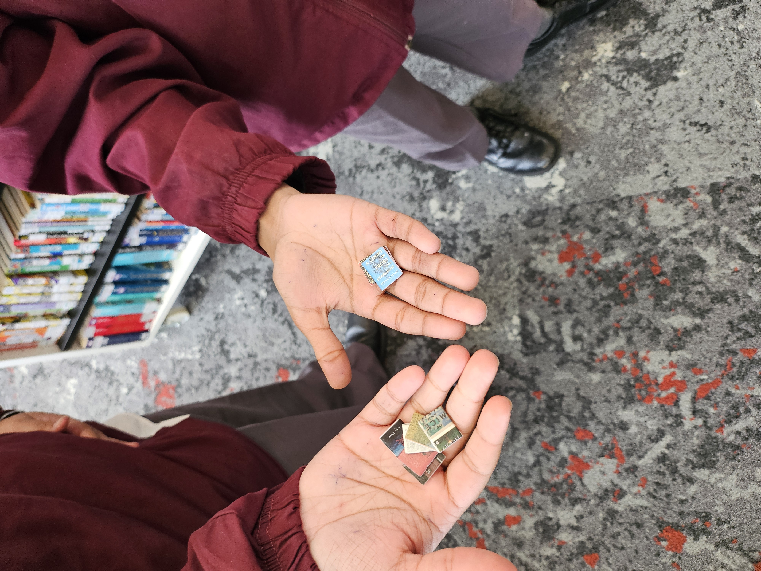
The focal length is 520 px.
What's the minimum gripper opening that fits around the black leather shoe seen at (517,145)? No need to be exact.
103 mm.
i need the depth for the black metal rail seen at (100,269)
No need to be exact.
1129 mm.
